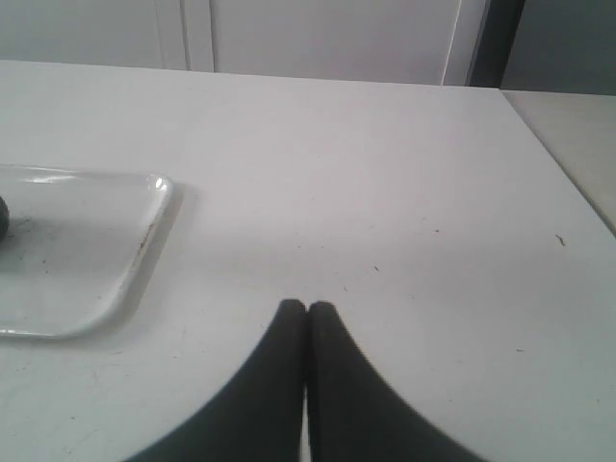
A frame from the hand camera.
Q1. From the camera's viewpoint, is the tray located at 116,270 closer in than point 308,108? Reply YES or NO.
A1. YES

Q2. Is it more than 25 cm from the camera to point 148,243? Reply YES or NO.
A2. YES

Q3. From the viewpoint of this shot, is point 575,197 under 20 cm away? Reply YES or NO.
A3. NO

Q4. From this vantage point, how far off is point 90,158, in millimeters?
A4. 486 mm

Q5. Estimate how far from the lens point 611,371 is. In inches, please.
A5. 11.7 in

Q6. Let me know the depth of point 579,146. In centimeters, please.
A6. 55.3 cm

